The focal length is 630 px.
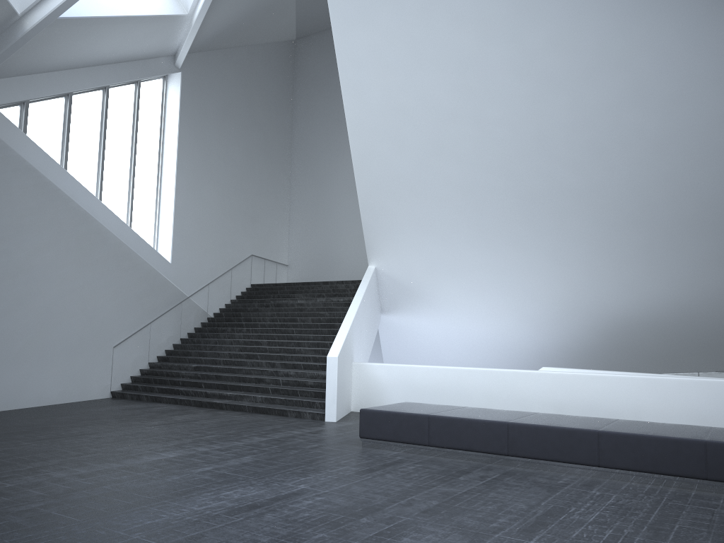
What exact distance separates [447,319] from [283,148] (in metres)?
12.0

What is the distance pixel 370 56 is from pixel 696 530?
33.2 ft

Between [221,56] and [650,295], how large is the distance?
15.7 meters

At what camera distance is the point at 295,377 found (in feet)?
48.0

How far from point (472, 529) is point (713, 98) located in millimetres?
7849

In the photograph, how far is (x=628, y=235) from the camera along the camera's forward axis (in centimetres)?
1242

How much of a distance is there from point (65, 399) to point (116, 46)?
8406 mm

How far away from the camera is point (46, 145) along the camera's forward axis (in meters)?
14.7

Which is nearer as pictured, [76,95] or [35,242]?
[35,242]

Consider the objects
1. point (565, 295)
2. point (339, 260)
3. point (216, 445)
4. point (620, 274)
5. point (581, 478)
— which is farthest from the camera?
point (339, 260)

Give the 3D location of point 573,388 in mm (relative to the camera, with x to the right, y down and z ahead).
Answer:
(3870, 2146, 11498)

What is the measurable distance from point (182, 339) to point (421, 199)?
8.65 m

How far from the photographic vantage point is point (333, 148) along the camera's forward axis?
26.0 m

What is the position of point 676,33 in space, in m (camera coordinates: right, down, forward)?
(4.64, -3.51, 9.26)

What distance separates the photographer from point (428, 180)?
1436 centimetres

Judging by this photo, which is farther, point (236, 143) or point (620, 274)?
point (236, 143)

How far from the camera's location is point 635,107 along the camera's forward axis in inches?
411

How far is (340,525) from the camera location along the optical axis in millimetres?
5431

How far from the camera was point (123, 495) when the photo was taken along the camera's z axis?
6286 millimetres

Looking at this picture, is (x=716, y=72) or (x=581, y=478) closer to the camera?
(x=581, y=478)

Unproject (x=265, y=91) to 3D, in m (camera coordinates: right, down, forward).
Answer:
(-3.81, -7.10, 24.75)

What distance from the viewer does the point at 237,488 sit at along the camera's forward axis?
6.69 meters

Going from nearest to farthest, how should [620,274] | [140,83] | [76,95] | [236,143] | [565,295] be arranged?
[620,274]
[565,295]
[76,95]
[140,83]
[236,143]
